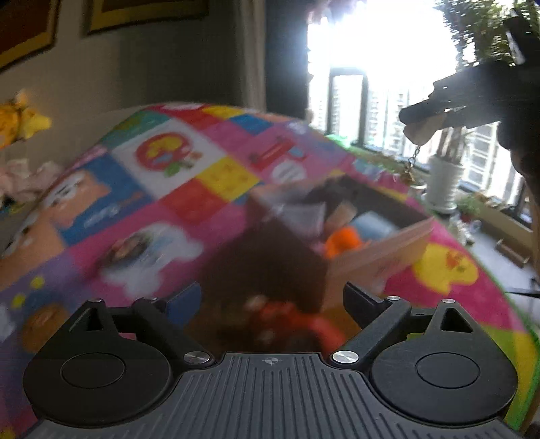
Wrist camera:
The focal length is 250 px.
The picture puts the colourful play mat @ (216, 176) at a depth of 50.9 cm.
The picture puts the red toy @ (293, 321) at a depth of 18.4 cm.
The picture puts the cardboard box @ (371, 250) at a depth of 23.8 cm.
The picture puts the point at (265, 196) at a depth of 37.8 cm.
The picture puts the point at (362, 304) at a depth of 11.4 cm.
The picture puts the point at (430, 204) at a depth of 170.1 cm.
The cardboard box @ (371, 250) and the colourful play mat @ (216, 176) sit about 36.4 cm from each other.
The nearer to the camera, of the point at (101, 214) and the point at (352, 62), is the point at (101, 214).
